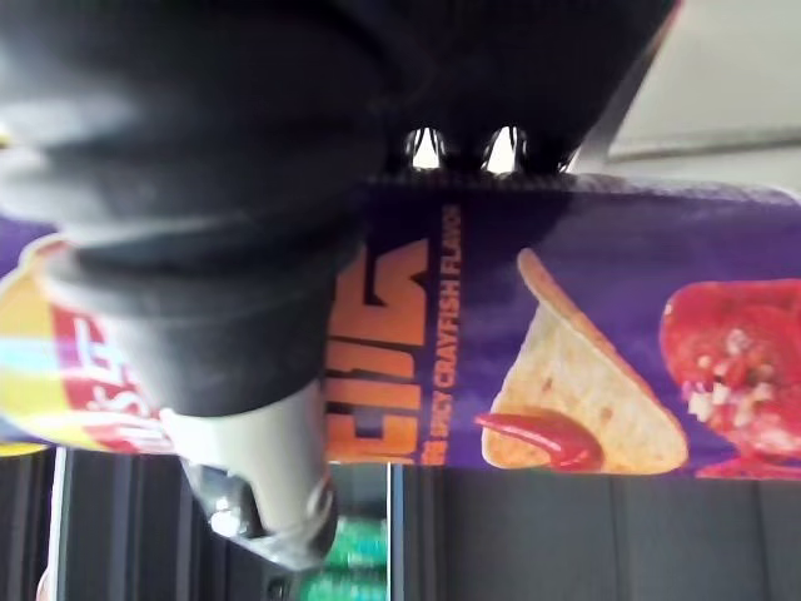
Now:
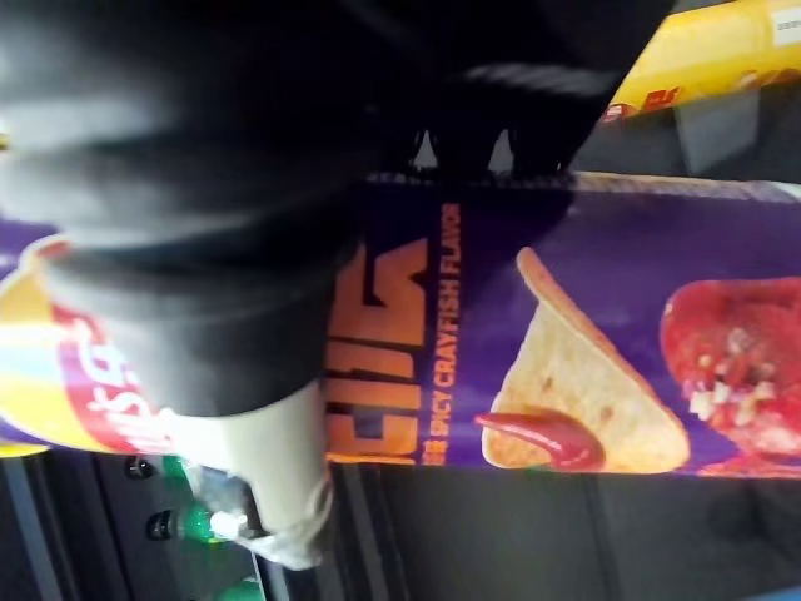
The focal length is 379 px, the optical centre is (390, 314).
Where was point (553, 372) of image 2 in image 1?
moved
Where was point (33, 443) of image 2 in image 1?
on the gripper
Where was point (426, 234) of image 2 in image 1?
moved
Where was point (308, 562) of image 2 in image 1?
on the gripper
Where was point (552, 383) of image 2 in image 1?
moved
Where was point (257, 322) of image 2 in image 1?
on the gripper
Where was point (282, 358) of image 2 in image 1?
on the gripper
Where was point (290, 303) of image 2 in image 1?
on the gripper
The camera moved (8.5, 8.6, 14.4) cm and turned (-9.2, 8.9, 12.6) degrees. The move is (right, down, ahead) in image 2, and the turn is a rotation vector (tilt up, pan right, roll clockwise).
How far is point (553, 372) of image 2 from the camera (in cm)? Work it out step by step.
In image 1: it moved, so can't triangulate
Depth ~ 7.7 cm
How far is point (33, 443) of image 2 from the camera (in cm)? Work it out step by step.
In image 1: it moves with the camera, so can't triangulate
Depth ~ 8.4 cm
